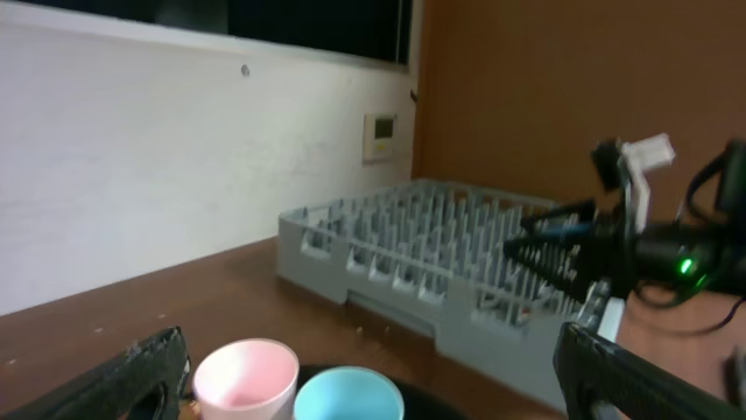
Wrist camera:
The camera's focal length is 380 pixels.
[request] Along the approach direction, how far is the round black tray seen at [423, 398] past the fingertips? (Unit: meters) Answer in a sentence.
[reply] The forward distance from the fingertips along the gripper's pointing direction to the round black tray seen at [423, 398] is 0.191 m.
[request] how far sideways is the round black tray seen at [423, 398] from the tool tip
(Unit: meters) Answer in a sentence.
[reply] The left-right offset of the round black tray seen at [423, 398] with respect to the end effector is 0.051 m right.
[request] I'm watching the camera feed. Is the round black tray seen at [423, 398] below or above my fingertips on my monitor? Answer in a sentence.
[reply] In the shot, the round black tray seen at [423, 398] is below the fingertips.
